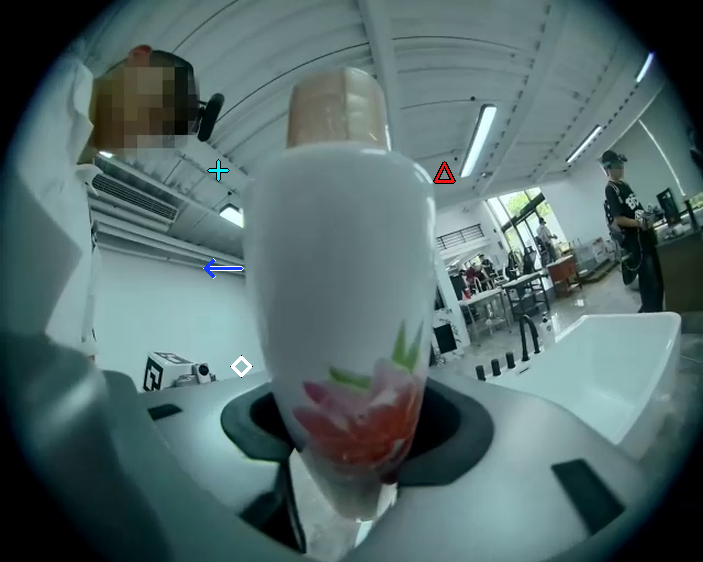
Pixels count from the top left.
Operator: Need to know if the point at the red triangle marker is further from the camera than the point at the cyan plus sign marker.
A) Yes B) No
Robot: A
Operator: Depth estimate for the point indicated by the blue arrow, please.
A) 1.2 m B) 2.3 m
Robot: B
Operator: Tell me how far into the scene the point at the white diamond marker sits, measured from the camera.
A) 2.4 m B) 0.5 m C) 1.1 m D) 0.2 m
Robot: A
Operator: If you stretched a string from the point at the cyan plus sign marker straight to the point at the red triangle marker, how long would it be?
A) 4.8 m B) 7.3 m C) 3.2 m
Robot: C
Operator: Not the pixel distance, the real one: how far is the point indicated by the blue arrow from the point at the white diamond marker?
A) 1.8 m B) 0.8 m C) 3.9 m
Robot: A
